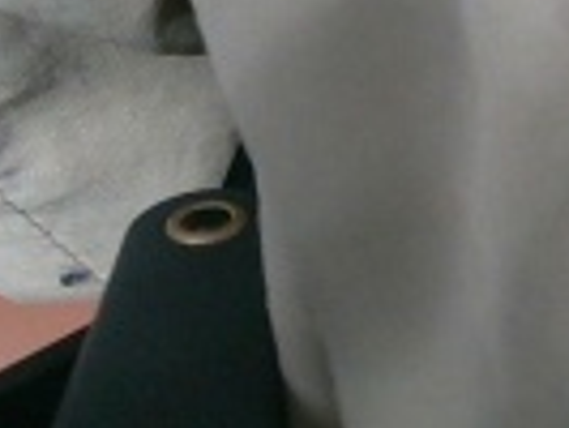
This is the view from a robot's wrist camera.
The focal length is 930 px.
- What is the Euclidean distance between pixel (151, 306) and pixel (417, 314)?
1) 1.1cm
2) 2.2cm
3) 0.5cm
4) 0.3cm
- 2
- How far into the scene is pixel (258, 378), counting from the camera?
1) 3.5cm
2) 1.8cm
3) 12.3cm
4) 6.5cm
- 4
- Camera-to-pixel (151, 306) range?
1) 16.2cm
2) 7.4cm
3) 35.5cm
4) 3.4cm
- 2
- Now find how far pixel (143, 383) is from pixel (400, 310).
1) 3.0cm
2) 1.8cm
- 2
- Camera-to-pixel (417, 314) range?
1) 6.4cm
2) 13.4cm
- 1
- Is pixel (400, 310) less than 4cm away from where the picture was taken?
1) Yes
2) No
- 2
